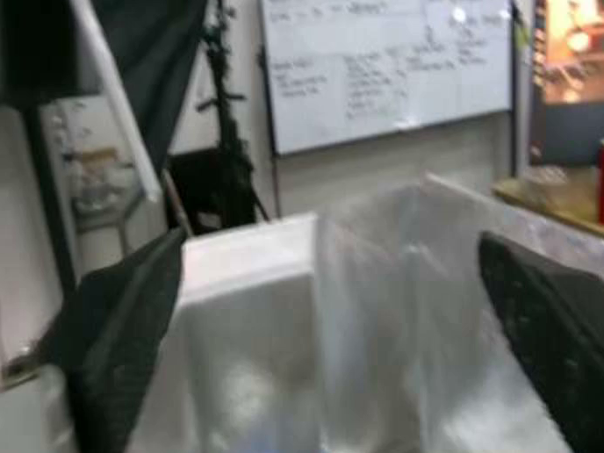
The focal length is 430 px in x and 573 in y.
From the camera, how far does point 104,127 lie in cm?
221.9

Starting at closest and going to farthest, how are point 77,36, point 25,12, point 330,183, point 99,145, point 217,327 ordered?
point 217,327
point 25,12
point 77,36
point 99,145
point 330,183

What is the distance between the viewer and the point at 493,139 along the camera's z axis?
3.012 metres

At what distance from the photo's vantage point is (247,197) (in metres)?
2.003

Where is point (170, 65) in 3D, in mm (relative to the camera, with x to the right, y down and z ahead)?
(-393, -363, 1277)

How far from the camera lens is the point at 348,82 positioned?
245.9 centimetres

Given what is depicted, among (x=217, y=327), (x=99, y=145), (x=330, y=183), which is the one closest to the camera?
(x=217, y=327)

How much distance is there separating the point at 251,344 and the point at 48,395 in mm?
227

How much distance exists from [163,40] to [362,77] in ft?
4.726

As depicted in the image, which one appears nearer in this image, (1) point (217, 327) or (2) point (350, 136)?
(1) point (217, 327)

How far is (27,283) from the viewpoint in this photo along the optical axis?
1.038 m

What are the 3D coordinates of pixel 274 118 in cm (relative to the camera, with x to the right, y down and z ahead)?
(-15.5, -45.4, 241.0)

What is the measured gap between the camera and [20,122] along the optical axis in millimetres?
1083

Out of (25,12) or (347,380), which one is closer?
(347,380)

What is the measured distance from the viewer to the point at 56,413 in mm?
72

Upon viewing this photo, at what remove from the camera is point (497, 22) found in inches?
101.54

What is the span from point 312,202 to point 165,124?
1.666 metres

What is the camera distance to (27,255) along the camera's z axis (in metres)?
1.050

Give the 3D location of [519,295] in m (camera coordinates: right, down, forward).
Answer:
(0.057, 0.014, 0.113)

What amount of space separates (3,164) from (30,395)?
1.123 meters

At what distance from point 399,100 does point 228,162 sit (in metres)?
1.172

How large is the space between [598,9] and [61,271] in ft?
5.242

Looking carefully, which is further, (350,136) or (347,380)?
(350,136)
